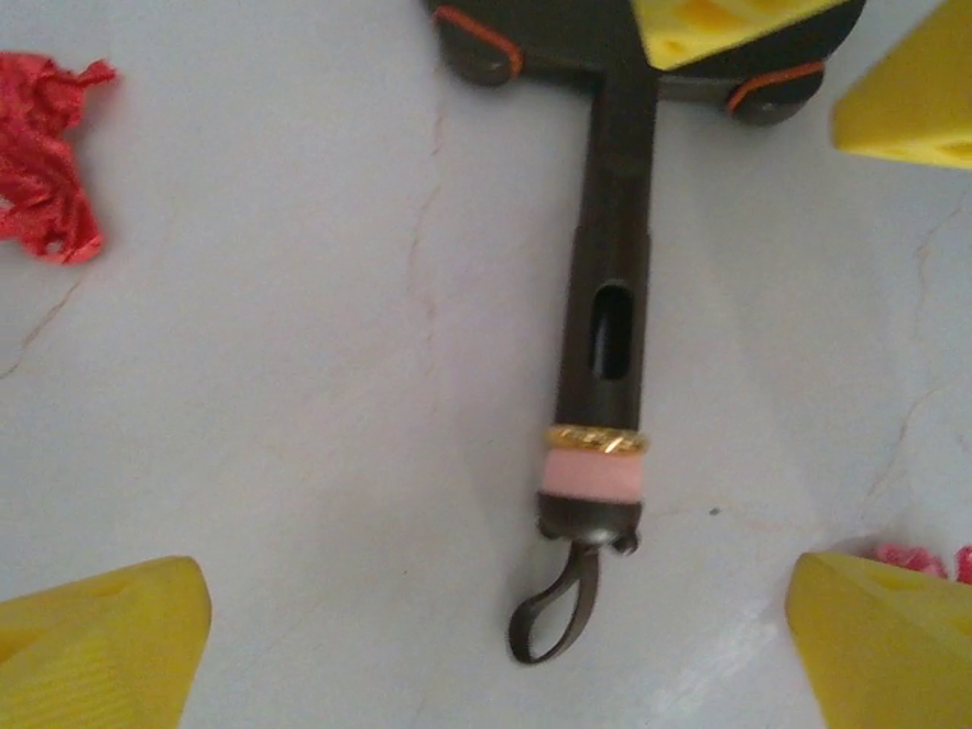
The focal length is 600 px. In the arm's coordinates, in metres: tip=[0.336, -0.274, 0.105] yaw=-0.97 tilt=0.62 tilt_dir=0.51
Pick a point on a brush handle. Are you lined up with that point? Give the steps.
Brush handle: pixel (608, 274)
Where the gripper would land if lowered straight down: (477, 530)
Error right in the picture ≈ 0.036 m
Error up in the picture ≈ 0.070 m
Picture right, in the arm's axes = (cos(yaw), sin(yaw)) = (cos(-0.97), sin(-0.97)) = (0.565, -0.825)
Picture up, in the arm's axes = (-sin(yaw), cos(yaw)) = (0.825, 0.565)
Move = error right · picture right + error up · picture up = 0.036 · (0.565, -0.825) + 0.070 · (0.825, 0.565) = (0.078, 0.010) m
New position = tip + move = (0.336, -0.274) + (0.078, 0.010) = (0.414, -0.264) m
Distance to move = √(0.078² + 0.010²) = 0.079 m
Lined up (within 0.02 m)? 0.079 ≥ 0.02, so no
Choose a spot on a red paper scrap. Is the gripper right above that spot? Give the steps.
Red paper scrap: pixel (46, 169)
Where the gripper would land if lowered straight down: (477, 530)
Error right in the picture ≈ -0.125 m
Error up in the picture ≈ 0.104 m
Picture right, in the arm's axes = (cos(yaw), sin(yaw)) = (cos(-0.97), sin(-0.97)) = (0.565, -0.825)
Picture up, in the arm's axes = (-sin(yaw), cos(yaw)) = (0.825, 0.565)
Move = error right · picture right + error up · picture up = -0.125 · (0.565, -0.825) + 0.104 · (0.825, 0.565) = (0.015, 0.162) m
New position = tip + move = (0.336, -0.274) + (0.015, 0.162) = (0.351, -0.112) m
Distance to move = √(0.015² + 0.162²) = 0.163 m
Lined up (within 0.02 m)? 0.163 ≥ 0.02, so no
